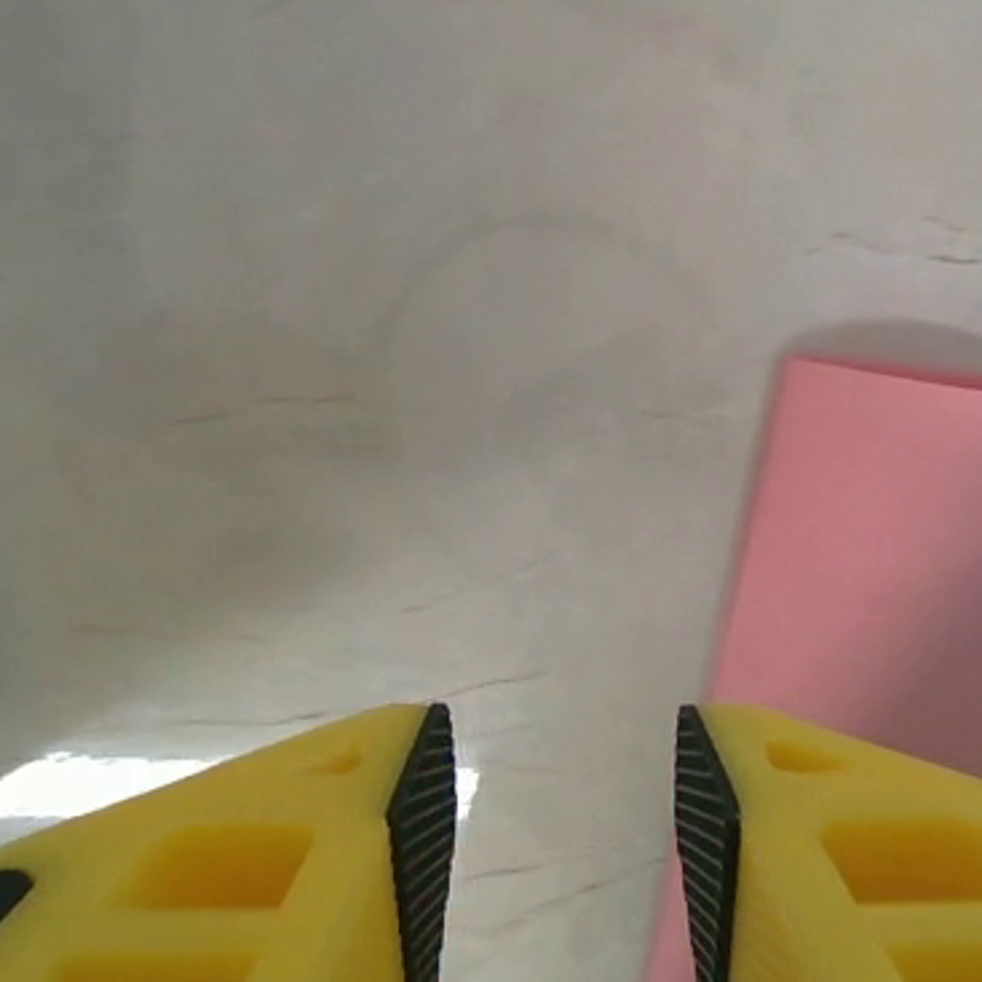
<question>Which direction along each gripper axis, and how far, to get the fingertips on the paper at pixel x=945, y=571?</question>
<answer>Move 58 millimetres to the right, 25 millimetres down and 59 millimetres forward.</answer>
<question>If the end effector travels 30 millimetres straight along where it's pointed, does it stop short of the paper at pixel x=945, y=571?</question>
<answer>Yes.</answer>
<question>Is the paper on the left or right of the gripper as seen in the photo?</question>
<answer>It's right for the paper.</answer>
